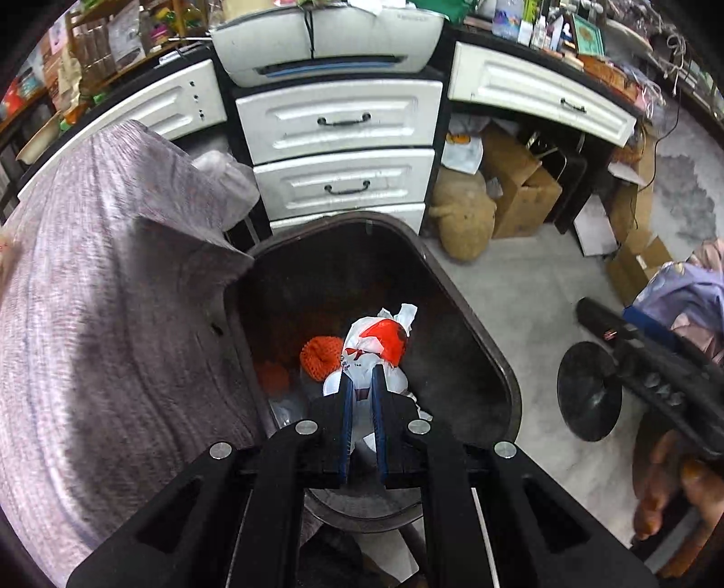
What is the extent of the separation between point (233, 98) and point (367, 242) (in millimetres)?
424

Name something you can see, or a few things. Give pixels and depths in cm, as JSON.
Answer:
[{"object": "crumpled white-and-red plastic bag", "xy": [378, 343], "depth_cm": 14.0}]

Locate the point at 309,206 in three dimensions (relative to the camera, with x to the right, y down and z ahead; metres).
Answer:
(-0.137, -0.248, 0.666)

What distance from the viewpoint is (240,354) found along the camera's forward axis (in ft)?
0.720

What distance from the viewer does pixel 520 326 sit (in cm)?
81.4

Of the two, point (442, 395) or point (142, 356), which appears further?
point (442, 395)

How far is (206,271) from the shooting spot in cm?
18.7

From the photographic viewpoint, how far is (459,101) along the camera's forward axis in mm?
480

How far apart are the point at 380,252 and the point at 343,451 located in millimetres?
279

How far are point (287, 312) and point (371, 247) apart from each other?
0.480 feet

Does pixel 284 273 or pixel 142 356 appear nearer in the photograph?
pixel 142 356

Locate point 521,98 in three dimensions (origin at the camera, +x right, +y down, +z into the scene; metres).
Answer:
(0.385, -0.499, 0.451)

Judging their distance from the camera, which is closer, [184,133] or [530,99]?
[184,133]

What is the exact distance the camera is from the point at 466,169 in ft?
2.564

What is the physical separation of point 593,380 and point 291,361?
97.0 centimetres

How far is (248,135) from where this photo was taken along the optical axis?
47.0 centimetres

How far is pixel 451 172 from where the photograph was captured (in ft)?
2.598

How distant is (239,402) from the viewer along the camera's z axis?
191 mm
